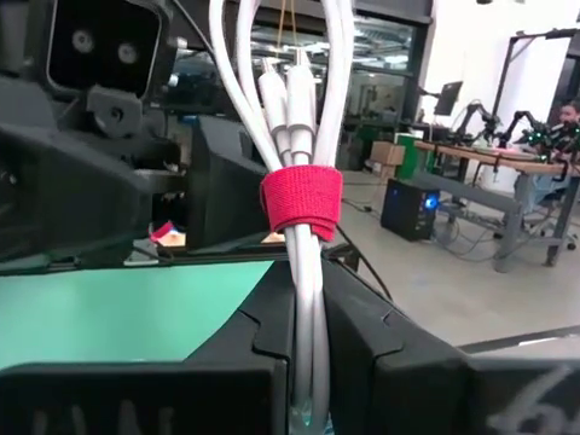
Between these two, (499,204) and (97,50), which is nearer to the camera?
(97,50)

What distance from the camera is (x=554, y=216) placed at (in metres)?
3.16

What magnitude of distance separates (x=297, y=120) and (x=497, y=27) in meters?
5.19

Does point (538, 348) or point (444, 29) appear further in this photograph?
point (444, 29)

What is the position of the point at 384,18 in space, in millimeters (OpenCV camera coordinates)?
(1179, -2475, 4871)

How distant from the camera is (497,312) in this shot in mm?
2276

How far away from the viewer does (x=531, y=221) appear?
120.53 inches

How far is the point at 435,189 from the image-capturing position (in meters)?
3.26

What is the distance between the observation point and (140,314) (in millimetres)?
444

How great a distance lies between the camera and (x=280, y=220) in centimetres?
9.7

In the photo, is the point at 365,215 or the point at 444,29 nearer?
the point at 365,215

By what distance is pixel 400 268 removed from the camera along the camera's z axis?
2.71 meters

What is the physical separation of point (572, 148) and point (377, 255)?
61.22 inches

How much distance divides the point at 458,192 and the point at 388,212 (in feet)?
1.94

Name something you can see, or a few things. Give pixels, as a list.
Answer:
- red tie [300, 198]

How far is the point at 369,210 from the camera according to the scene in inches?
156.11

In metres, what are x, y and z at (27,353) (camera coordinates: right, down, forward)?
(-0.251, 0.130, 0.360)

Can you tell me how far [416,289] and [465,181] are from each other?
1579mm
